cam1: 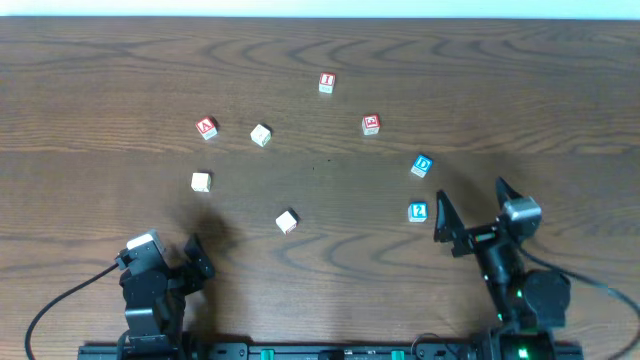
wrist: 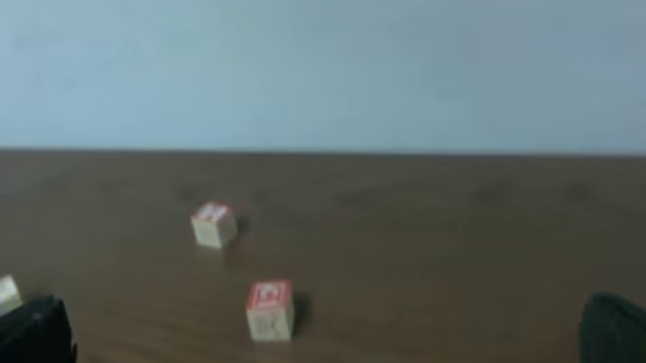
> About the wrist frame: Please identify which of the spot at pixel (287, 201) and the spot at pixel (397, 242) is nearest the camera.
the spot at pixel (397, 242)
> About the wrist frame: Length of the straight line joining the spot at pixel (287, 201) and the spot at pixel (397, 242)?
13.7 cm
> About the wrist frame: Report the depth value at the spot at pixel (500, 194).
53.1 cm
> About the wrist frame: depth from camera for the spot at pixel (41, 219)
59.4 cm
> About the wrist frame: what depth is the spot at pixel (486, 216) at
50.3 cm
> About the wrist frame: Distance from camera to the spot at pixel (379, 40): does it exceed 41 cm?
yes
